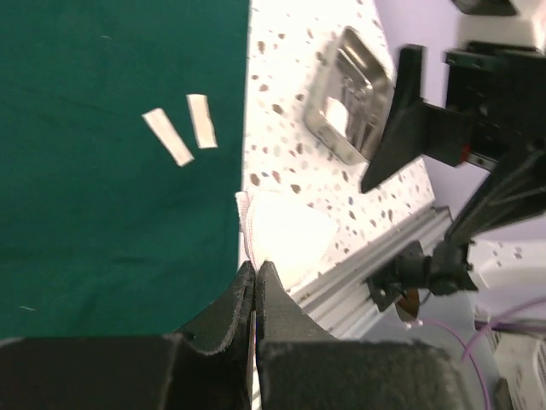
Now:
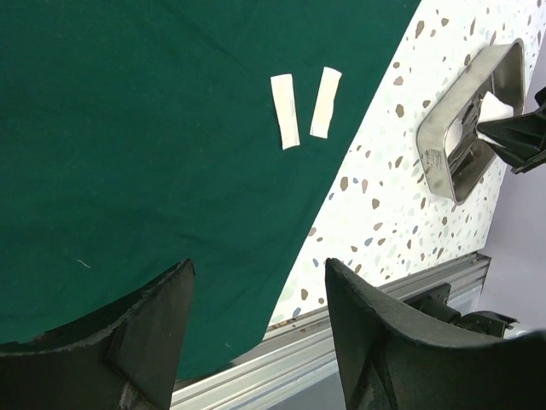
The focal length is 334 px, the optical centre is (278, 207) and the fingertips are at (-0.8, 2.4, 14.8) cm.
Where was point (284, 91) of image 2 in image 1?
[160, 122]
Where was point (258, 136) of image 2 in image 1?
[153, 161]
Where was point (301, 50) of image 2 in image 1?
[159, 88]
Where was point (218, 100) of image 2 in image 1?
[104, 144]
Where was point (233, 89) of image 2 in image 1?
[113, 132]
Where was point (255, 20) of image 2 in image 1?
[110, 78]
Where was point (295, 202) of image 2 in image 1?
[213, 205]
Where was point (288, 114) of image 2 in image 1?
[173, 138]
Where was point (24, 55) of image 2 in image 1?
out of view
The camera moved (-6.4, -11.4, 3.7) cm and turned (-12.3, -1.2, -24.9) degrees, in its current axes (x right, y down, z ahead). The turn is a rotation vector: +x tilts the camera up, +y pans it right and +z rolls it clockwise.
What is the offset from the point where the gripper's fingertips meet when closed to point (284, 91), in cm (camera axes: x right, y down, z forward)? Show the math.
Match in image 1: (160, 122)
Lens distortion: small
Without the rotation = (160, 122) rotated by (12.3, 1.2, 24.9) degrees = (224, -3)
Disparity in y = -3 - 91 = -94 px
Pixels from centre = -3 - 207 = -210 px
Depth = (focal length * move down - pixels from centre * move ahead) / disparity = (334 * (-11.4) - (-210) * 3.7) / (-94) = (-3807.6 - (-777)) / (-94) = -3030.6 / (-94) = 32.2 cm
Right of the camera = (x - centre x) * depth / focal length = (284 - 278) * 32.2 / 334 = 0.6 cm
Down from the camera = (y - centre y) * depth / focal length = (91 - 207) * 32.2 / 334 = -11.2 cm
From the fingertips = (right, down, depth) - fingertips = (0.6, -11.2, 32.2) - (-0.8, 2.4, 14.8) = (1.4, -13.6, 17.4) cm
Between the fingers? no
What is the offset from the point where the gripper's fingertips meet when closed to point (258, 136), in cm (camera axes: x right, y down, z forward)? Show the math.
Match in image 1: (153, 161)
Lens distortion: small
Without the rotation = (153, 161) rotated by (12.3, 1.2, 24.9) degrees = (201, 36)
Disparity in y = 36 - 136 = -100 px
Pixels from centre = 36 - 207 = -171 px
Depth = (focal length * move down - pixels from centre * move ahead) / disparity = (334 * (-11.4) - (-171) * 3.7) / (-100) = (-3807.6 - (-632.7)) / (-100) = -3174.9 / (-100) = 31.7 cm
Right of the camera = (x - centre x) * depth / focal length = (258 - 278) * 31.7 / 334 = -1.9 cm
Down from the camera = (y - centre y) * depth / focal length = (136 - 207) * 31.7 / 334 = -6.7 cm
From the fingertips = (right, down, depth) - fingertips = (-1.9, -6.7, 31.7) - (-0.8, 2.4, 14.8) = (-1.1, -9.1, 16.9) cm
Between the fingers? no
